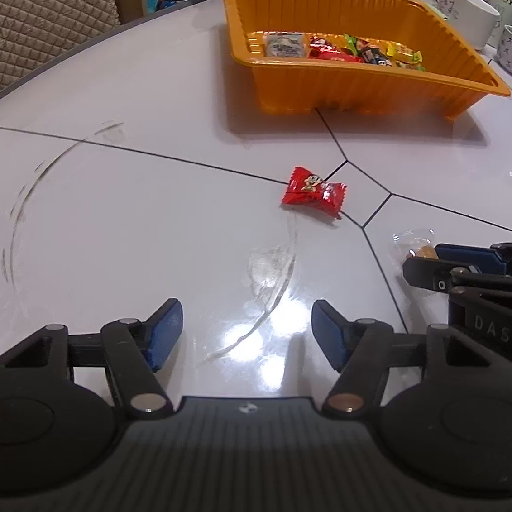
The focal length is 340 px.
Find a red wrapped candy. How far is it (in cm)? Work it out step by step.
Pixel: (313, 191)
Opposite edges: (288, 184), (343, 201)
Size in the image = sqrt((343 - 288)^2 + (201 - 184)^2) = 58 px
Physical size: about 4.1 cm
Distance from the camera = focal length * physical size / size in the image = 340 * 4.1 / 58 = 24.0 cm
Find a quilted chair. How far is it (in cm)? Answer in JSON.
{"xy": [34, 13], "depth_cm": 65.0}
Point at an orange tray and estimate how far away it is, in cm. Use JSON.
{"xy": [478, 69], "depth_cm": 27.2}
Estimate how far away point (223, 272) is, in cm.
21.0
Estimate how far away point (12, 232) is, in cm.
21.7
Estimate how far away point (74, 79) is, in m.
0.32
